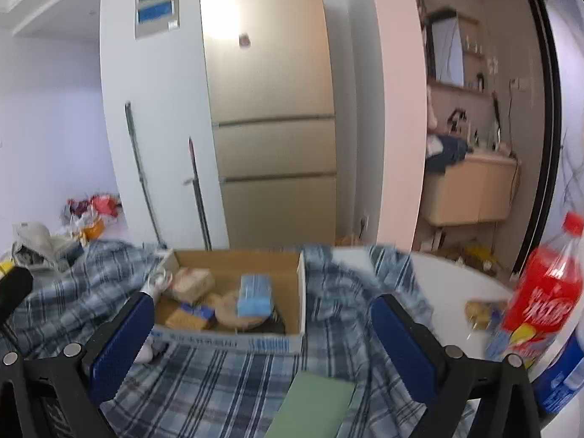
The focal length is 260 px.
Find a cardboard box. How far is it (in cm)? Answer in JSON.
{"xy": [284, 268], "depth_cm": 45.0}
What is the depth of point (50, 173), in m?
2.167
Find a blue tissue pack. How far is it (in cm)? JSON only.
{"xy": [256, 302], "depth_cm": 30.3}
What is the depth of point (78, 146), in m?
2.542
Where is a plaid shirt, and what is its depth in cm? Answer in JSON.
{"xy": [192, 415], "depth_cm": 21.8}
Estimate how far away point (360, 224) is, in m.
1.568
